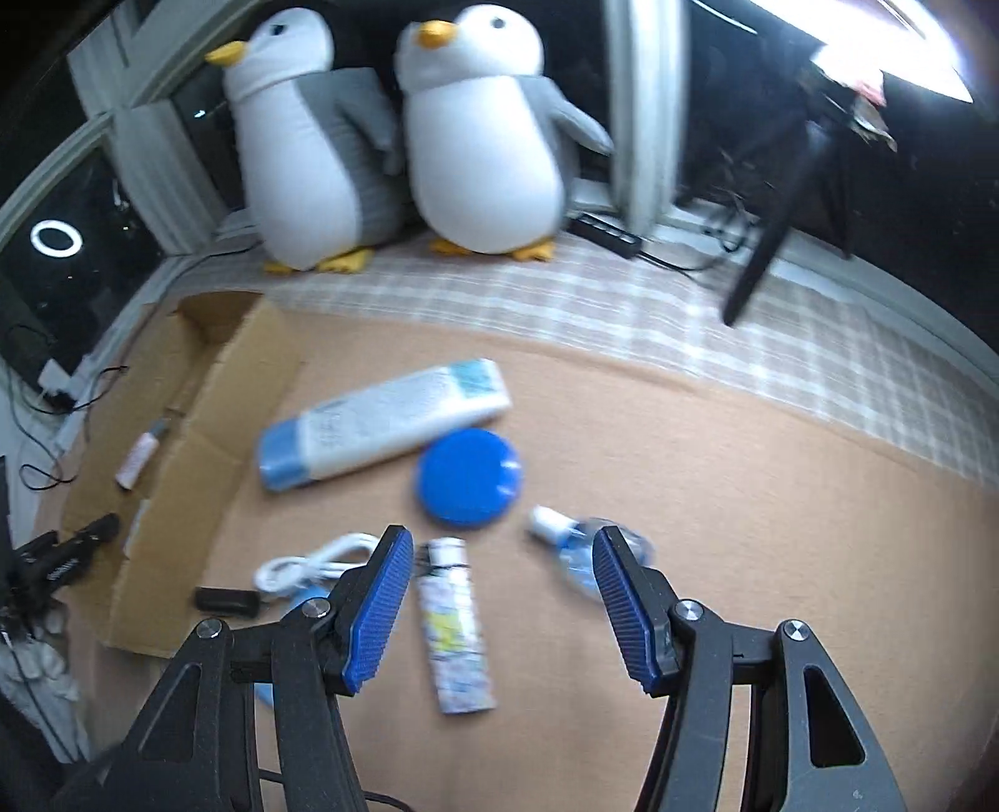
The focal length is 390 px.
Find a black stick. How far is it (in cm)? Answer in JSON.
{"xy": [225, 600], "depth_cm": 16.4}
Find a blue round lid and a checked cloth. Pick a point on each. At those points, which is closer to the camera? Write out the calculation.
Blue round lid: pixel (469, 475), depth: about 18.3 cm
Checked cloth: pixel (625, 300), depth: about 24.8 cm
Comparison: 18.3 < 24.8
Closer to the camera: blue round lid
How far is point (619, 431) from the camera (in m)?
0.198
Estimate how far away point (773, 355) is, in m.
0.211
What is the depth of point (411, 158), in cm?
23.4
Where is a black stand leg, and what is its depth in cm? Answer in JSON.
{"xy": [768, 244], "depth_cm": 17.8}
